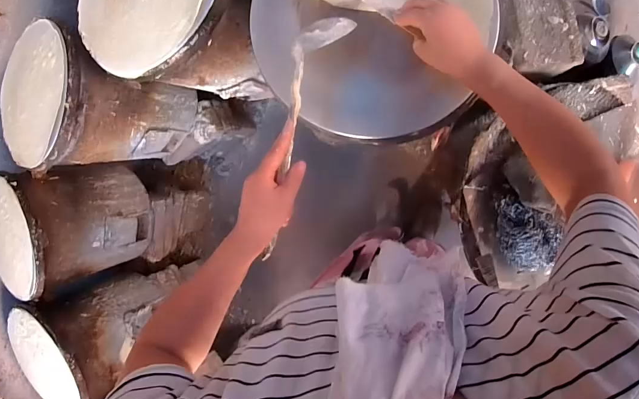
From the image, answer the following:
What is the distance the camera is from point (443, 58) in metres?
0.387

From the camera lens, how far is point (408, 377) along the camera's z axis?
7.49 inches

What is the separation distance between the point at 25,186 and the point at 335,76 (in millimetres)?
861

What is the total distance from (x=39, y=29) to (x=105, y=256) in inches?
27.57

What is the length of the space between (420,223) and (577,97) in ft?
2.656

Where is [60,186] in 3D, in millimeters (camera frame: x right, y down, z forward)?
(-735, -11, 876)

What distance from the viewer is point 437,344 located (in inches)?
8.45

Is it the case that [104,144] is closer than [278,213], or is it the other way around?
[278,213]

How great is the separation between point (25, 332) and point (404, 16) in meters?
1.225

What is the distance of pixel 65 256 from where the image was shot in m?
0.856

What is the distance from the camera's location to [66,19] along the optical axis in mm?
959

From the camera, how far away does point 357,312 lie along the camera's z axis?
0.250m

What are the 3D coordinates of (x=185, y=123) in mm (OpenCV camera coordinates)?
(-405, -226, 1052)

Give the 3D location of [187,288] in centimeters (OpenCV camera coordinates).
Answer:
(-14.6, 10.6, 39.6)

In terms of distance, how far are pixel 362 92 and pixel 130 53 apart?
41.1 cm

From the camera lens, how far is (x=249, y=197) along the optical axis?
1.435 feet

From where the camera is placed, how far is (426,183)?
1.297 metres

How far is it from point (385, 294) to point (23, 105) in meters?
0.891

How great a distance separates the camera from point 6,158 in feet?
3.112
